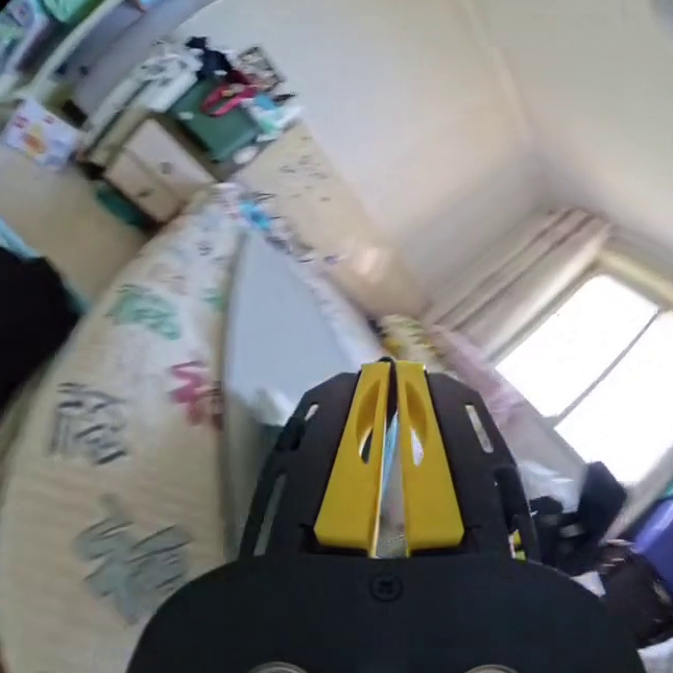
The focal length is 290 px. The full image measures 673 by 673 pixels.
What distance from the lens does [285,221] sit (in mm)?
1640

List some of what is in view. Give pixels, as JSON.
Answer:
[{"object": "patterned quilt", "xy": [109, 431]}, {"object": "bright window", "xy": [620, 380]}]

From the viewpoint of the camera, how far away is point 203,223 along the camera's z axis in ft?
2.664

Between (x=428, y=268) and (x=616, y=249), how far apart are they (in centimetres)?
180.8

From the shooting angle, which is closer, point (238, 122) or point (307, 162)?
point (238, 122)

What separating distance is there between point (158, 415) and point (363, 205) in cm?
220.6

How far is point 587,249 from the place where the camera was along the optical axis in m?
1.844

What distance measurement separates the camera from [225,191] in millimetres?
1314

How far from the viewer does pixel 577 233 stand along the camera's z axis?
192.6 cm

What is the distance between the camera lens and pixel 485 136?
196.6 cm

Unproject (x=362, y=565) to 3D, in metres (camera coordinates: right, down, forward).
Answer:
(0.003, 0.044, 0.046)

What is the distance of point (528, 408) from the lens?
5.394ft

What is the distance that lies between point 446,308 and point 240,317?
2274 millimetres

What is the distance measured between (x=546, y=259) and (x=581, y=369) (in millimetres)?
998

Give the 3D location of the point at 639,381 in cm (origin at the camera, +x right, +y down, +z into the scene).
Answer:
(212.5, 28.7, 131.2)

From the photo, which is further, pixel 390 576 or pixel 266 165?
pixel 266 165

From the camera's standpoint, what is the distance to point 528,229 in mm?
2350

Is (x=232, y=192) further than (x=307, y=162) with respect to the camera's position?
No
